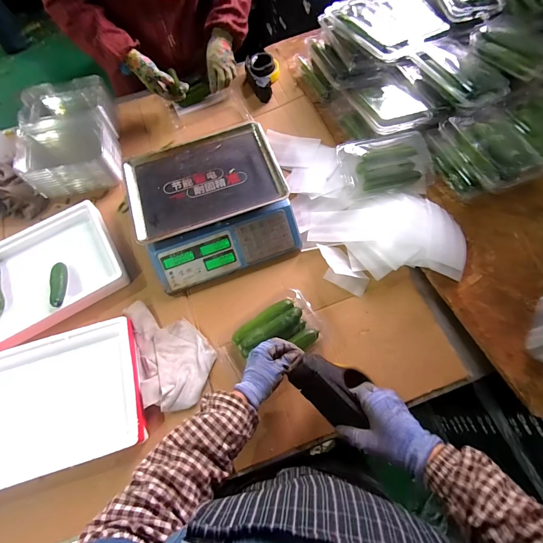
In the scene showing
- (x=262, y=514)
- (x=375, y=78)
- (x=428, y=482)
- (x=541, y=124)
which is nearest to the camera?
(x=262, y=514)

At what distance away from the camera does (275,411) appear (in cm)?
59.9

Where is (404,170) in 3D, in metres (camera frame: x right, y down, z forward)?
(0.297, -0.225, 0.696)

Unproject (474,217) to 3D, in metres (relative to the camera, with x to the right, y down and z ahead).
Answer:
(0.459, -0.122, 0.705)

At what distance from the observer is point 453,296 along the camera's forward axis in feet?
2.10

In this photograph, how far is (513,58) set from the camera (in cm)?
72.5

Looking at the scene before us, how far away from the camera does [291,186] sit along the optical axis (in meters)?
0.78

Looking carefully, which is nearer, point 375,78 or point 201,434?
point 201,434

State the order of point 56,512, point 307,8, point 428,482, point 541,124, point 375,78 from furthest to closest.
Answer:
point 307,8 → point 375,78 → point 541,124 → point 56,512 → point 428,482

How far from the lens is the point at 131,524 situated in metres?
0.34

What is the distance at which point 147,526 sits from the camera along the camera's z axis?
343mm

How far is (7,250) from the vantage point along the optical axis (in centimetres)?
76.1

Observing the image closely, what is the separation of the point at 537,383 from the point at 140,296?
80.8 cm

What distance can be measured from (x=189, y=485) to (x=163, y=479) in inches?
1.31

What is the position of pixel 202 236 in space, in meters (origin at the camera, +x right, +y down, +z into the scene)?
(-0.149, -0.077, 0.677)

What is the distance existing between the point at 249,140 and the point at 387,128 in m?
0.31

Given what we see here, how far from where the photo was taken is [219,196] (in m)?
0.69

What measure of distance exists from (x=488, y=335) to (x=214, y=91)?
0.94 meters

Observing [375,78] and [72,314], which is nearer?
[72,314]

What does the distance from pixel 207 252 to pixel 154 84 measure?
507 millimetres

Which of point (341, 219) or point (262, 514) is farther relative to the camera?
point (341, 219)

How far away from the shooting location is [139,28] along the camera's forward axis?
864mm

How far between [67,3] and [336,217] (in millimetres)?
832
